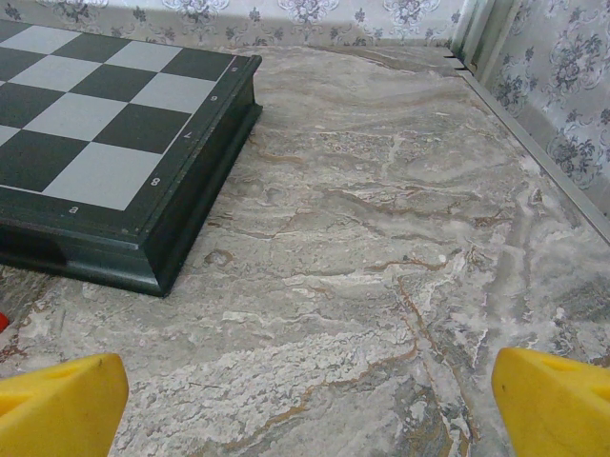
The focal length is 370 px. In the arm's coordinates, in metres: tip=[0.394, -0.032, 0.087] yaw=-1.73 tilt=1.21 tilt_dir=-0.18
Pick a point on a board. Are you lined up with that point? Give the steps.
Board: pixel (124, 132)
Where the gripper would land if lowered vertically: (300, 444)
Gap right in the image ~ -0.098 m
Gap up in the image ~ 0.137 m
Image right, in the arm's axes = (cos(yaw), sin(yaw)) = (cos(-1.73), sin(-1.73)) = (-0.159, -0.987)
Image up, in the arm's axes = (-sin(yaw), cos(yaw)) = (0.987, -0.159)
Move = gap right * image right + gap up * image up = -0.098 * (-0.159, -0.987) + 0.137 * (0.987, -0.159) = (0.151, 0.075) m
Target = tip + move = (0.394, -0.032) + (0.151, 0.075) = (0.545, 0.043) m
Length of the move = sqrt(0.151**2 + 0.075**2) = 0.169 m
Lined up (within 0.02 m)? 0.169 >= 0.02, so no
